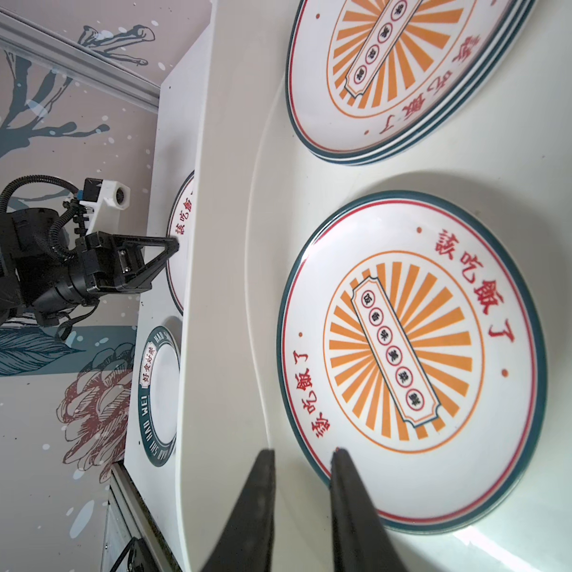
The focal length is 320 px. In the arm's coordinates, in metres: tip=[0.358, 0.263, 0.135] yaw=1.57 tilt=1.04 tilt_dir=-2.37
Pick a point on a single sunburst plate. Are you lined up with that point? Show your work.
Single sunburst plate: at (411, 361)
Where the gripper would land if it went straight down: (459, 417)
Gap right in the image ≈ -0.024 m
Gap up in the image ≈ 0.026 m
Image right, in the arm's axes = (cos(yaw), sin(yaw)) = (cos(1.57), sin(1.57)) = (0.001, 1.000)
Image up, in the arm's axes = (-sin(yaw), cos(yaw)) = (-1.000, 0.001)
Move = gap right × image right + gap up × image up = -0.024 × (0.001, 1.000) + 0.026 × (-1.000, 0.001) = (-0.026, -0.024) m
Target = tip + move = (0.358, 0.263) + (-0.026, -0.024) = (0.332, 0.239) m
Length of the move = √((-0.026)² + (-0.024)²) = 0.035 m
Lined up (within 0.02 m)? 0.035 ≥ 0.02, so no
